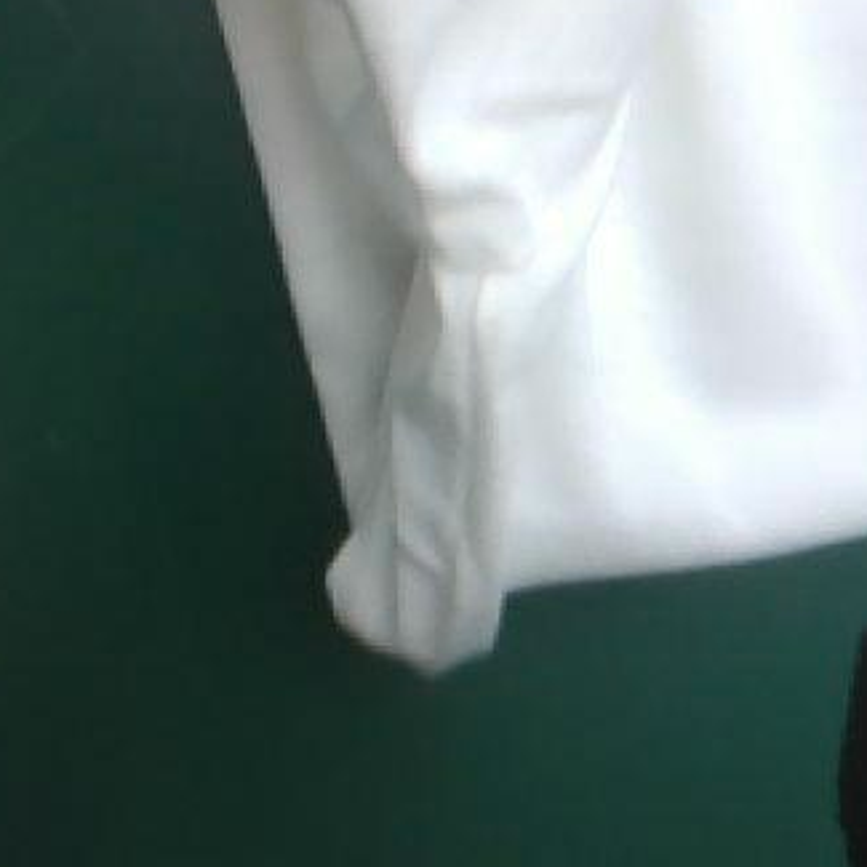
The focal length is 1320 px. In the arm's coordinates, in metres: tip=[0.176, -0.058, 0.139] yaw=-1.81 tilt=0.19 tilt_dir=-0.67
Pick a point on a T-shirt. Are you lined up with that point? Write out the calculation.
T-shirt: pixel (420, 604)
Spot straight below the gripper: (357, 537)
Gap right in the image ≈ 0.008 m
Gap up in the image ≈ -0.008 m
Image right, in the arm's axes = (cos(yaw), sin(yaw)) = (cos(-1.81), sin(-1.81)) = (-0.237, -0.972)
Image up, in the arm's axes = (-sin(yaw), cos(yaw)) = (0.972, -0.237)
Move = gap right × image right + gap up × image up = 0.008 × (-0.237, -0.972) + (-0.008) × (0.972, -0.237) = (-0.010, -0.006) m
Target = tip + move = (0.176, -0.058) + (-0.010, -0.006) = (0.166, -0.064) m
Distance to move = √((-0.010)² + (-0.006)²) = 0.012 m
Lined up (within 0.02 m)? 0.012 < 0.02, so yes
